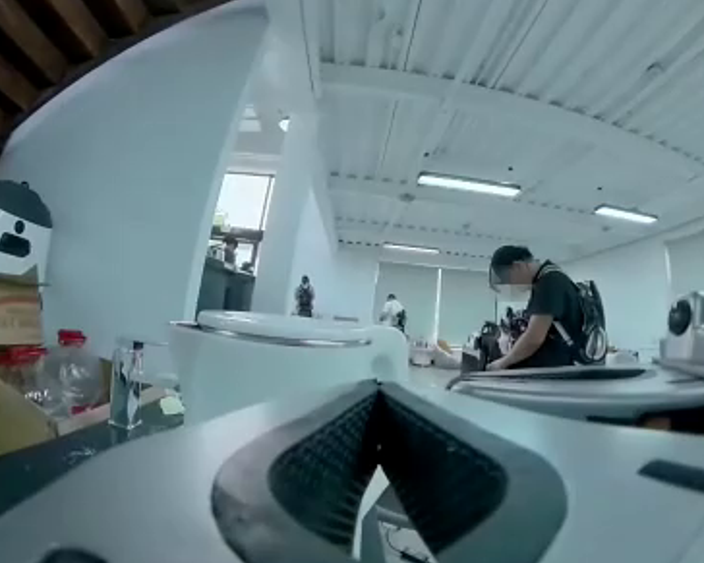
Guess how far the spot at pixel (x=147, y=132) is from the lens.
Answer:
Maybe 118.8 centimetres.
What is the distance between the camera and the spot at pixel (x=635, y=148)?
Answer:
The depth is 191.5 centimetres.
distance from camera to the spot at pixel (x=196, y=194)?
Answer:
The camera is 115.8 centimetres from the spot at pixel (x=196, y=194).
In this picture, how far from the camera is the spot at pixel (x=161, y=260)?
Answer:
The depth is 112.4 centimetres.
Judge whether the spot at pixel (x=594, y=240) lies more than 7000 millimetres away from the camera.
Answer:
No
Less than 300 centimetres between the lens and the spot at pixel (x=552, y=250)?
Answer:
No
